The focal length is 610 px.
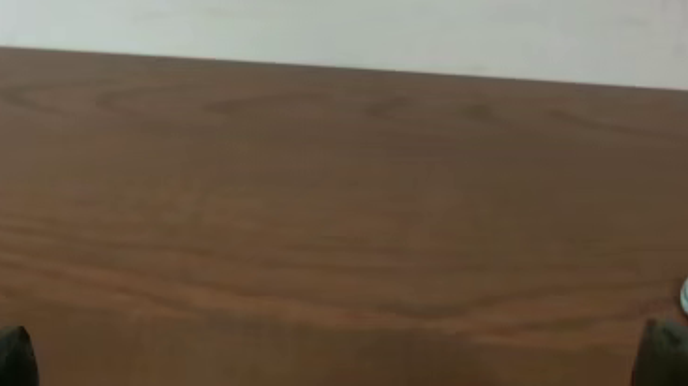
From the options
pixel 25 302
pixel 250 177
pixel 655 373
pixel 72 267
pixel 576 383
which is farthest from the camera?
pixel 250 177

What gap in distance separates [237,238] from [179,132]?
0.15 m

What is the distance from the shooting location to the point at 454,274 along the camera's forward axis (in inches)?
14.42

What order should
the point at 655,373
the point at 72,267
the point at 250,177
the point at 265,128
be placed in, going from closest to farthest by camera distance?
1. the point at 655,373
2. the point at 72,267
3. the point at 250,177
4. the point at 265,128

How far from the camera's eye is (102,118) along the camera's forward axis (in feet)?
1.64

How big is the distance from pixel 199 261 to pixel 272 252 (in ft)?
0.14

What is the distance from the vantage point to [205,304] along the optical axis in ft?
1.10

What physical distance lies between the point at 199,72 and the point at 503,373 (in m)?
0.41

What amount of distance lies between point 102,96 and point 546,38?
41.9 cm

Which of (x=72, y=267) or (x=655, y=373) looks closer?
(x=655, y=373)

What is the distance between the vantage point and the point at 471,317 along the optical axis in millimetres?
338

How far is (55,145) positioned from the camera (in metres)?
0.46

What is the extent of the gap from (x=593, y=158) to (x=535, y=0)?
0.563ft

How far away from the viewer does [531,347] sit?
0.32 m

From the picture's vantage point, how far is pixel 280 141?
0.48m

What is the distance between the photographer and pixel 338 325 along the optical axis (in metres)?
0.33

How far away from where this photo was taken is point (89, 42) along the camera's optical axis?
2.003ft

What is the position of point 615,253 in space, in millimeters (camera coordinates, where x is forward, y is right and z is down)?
(388, 170, 38)

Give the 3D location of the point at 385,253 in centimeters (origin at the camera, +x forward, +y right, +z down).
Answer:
(37.7, 2.5, 3.7)

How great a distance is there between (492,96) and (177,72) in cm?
30.4

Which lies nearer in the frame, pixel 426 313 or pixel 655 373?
pixel 655 373

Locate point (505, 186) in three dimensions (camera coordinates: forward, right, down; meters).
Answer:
(0.445, 0.117, -0.005)

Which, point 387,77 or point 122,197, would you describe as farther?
point 387,77
